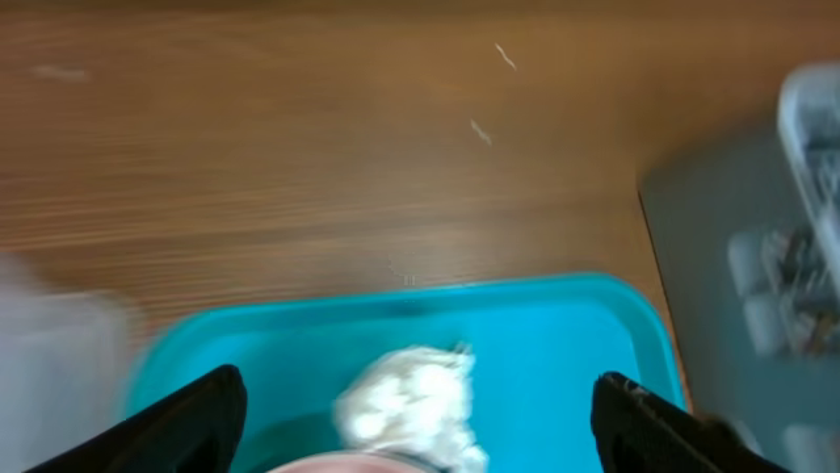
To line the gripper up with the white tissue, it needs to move 0.8 cm left.
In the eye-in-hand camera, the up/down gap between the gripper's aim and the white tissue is 9.0 cm down.
